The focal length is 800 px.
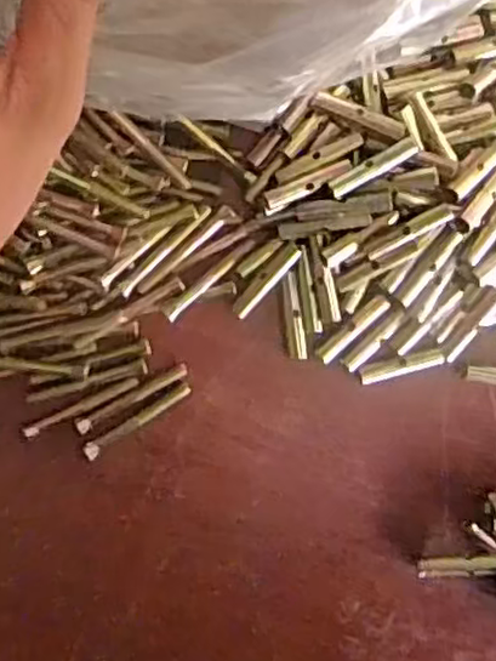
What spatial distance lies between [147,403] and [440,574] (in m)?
0.146

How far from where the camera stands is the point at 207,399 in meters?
0.333

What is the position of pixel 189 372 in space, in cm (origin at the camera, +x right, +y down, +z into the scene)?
(-2.4, 1.7, 32.9)

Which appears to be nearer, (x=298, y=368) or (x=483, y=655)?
(x=298, y=368)

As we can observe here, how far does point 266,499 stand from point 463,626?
10.9cm

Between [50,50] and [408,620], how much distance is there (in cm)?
28.2

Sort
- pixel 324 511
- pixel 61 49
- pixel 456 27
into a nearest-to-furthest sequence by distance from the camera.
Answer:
pixel 61 49, pixel 456 27, pixel 324 511

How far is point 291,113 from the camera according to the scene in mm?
312

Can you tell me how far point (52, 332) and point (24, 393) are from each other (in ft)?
0.091

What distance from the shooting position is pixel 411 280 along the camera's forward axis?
32.6 centimetres

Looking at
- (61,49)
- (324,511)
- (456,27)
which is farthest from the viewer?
(324,511)

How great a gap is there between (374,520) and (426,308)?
0.312 feet

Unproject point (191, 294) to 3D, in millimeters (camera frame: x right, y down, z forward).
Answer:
(-23, -15, 319)

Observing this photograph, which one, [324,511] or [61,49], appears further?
[324,511]

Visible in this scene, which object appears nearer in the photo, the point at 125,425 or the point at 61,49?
the point at 61,49

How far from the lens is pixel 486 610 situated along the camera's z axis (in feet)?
1.211

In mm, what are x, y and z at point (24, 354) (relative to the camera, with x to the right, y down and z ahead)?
(-86, 9, 310)

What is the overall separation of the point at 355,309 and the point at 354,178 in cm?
5.7

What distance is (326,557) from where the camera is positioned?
0.352 m

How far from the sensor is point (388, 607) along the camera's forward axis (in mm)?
359

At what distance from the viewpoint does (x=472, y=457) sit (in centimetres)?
35.7

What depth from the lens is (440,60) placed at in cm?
32.2

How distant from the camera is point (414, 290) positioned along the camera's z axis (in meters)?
0.327
